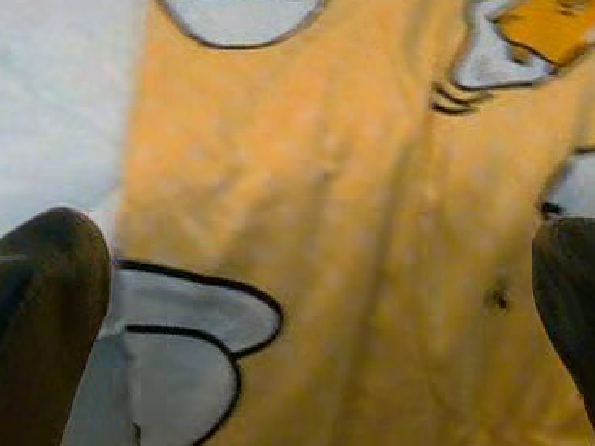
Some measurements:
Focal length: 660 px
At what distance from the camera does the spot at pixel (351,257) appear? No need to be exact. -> 422 mm
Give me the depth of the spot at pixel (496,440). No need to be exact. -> 494 mm
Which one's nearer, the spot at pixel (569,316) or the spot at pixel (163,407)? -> The spot at pixel (569,316)
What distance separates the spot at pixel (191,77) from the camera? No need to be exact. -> 461 mm
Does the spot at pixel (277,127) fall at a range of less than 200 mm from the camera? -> No
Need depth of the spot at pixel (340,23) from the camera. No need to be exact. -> 511 mm
